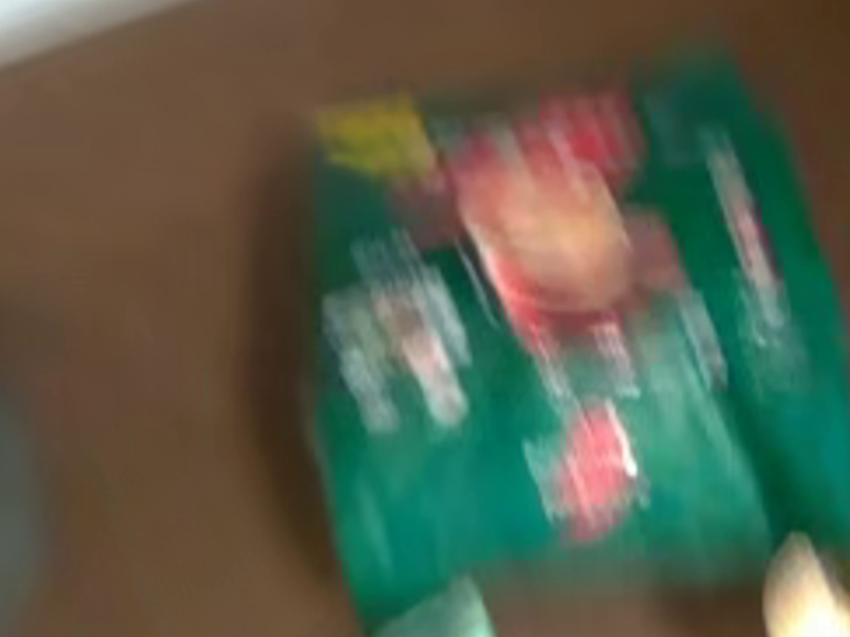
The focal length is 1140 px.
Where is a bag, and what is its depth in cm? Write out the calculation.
Location: (582, 425)
Edge pixels: (318, 369), (839, 307)
Apparent size = sqrt((839 - 318)^2 + (369 - 307)^2) = 525 px
Real size ≈ 19.2 cm
Depth = focal length * real size / apparent size = 1140 * 19.2 / 525 = 41.7 cm
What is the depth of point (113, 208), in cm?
57.5
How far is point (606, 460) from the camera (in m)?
0.41
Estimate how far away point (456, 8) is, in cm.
60.9
